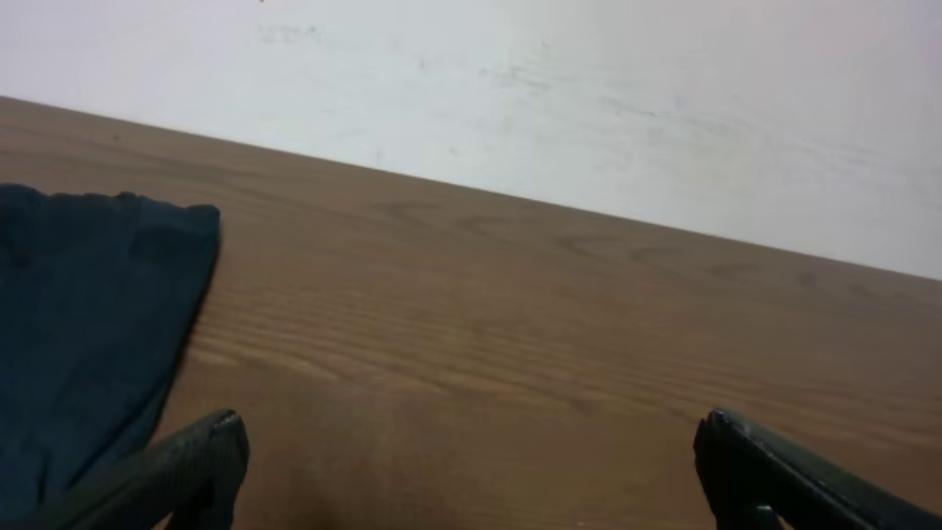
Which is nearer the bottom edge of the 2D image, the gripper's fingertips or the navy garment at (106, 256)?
the gripper's fingertips

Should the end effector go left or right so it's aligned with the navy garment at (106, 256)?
left

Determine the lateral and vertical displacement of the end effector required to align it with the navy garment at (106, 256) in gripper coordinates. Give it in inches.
left by 10.4, down by 2.8

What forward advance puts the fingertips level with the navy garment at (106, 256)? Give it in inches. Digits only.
9.2

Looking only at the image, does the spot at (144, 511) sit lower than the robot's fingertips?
yes

